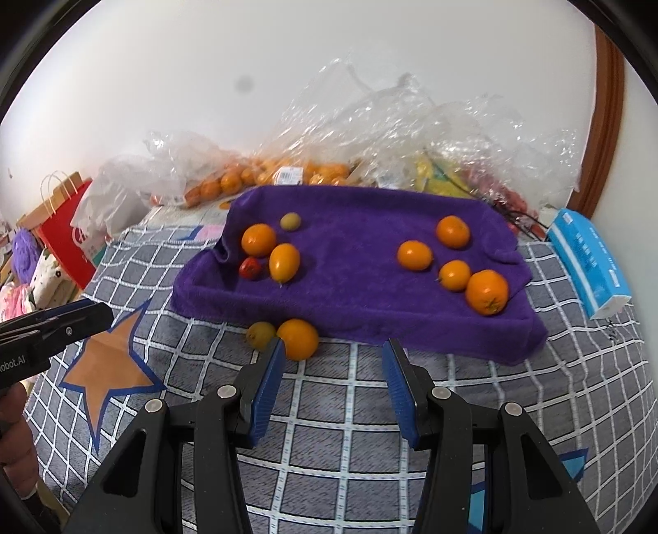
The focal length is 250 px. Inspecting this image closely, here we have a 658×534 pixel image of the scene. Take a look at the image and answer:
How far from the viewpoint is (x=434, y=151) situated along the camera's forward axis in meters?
0.328

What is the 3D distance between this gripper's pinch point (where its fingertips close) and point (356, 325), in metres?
0.074

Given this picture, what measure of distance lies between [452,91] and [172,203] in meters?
0.538

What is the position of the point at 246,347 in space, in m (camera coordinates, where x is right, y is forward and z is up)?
(-0.078, 0.215, -0.061)

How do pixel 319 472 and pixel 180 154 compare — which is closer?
pixel 319 472

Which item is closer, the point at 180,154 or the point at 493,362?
the point at 493,362

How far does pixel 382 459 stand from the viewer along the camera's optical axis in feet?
0.481

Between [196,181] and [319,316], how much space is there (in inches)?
12.69

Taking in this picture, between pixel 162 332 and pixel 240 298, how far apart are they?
10.4 centimetres

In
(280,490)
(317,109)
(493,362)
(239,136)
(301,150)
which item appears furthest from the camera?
(239,136)

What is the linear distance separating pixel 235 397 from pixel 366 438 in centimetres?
12.9

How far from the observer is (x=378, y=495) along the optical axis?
12.5 cm

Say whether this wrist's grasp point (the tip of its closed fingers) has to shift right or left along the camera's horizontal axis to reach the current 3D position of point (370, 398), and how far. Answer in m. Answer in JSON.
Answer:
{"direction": "right", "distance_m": 0.028}

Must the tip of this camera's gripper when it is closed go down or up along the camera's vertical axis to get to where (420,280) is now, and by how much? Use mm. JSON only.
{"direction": "up", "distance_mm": 36}

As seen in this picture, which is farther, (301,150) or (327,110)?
(301,150)

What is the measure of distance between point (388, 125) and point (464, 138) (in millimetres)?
121

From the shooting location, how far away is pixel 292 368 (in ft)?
0.663

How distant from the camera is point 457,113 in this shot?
254 mm

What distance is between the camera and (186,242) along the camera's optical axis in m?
0.324

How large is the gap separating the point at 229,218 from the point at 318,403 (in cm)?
22.6

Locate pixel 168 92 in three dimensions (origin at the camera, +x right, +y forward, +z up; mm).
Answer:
(-353, 344, 402)

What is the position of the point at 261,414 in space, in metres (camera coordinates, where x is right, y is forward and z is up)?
(-0.023, 0.072, -0.044)

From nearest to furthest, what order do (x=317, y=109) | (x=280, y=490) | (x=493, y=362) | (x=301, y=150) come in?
(x=280, y=490) < (x=493, y=362) < (x=317, y=109) < (x=301, y=150)

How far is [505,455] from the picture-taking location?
0.045 metres

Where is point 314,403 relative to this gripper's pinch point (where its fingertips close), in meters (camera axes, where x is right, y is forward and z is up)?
(-0.015, 0.051, -0.059)

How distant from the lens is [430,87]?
0.322 m

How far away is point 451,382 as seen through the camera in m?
0.183
